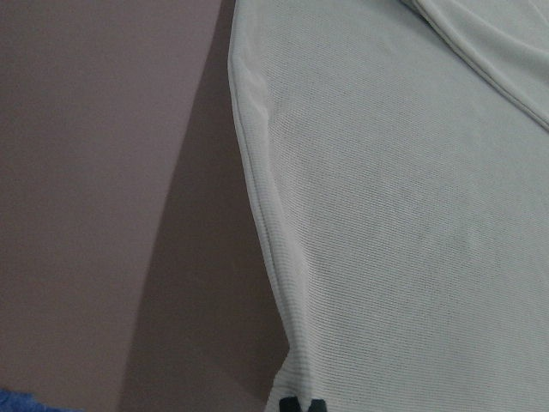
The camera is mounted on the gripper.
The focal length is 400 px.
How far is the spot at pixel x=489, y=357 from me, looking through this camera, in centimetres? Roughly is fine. Approx. 32 centimetres
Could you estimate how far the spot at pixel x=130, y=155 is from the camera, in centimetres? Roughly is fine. Approx. 24 centimetres
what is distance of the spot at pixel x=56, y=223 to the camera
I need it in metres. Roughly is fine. Approx. 0.22 metres
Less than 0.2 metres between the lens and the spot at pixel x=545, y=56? No
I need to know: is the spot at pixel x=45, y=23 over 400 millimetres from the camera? No
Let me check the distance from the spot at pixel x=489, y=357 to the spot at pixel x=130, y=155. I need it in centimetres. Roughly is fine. Approx. 31 centimetres
